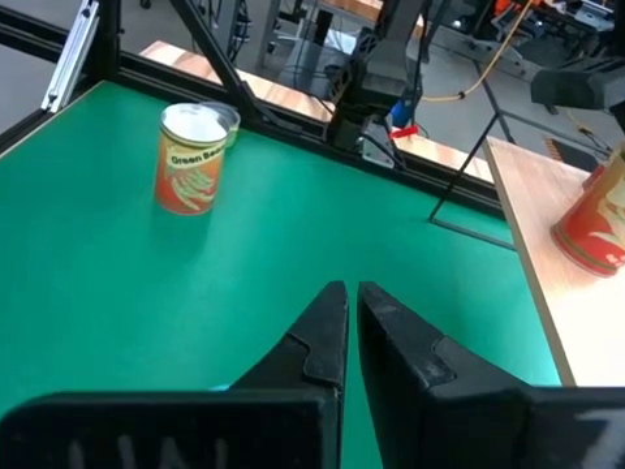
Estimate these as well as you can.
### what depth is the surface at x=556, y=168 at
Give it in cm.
50.5

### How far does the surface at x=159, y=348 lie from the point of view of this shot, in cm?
35.5

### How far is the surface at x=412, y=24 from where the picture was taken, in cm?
52.4

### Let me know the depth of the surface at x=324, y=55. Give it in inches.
104.2

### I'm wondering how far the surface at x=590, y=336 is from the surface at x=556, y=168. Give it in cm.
27.0

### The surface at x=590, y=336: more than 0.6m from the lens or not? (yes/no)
No.

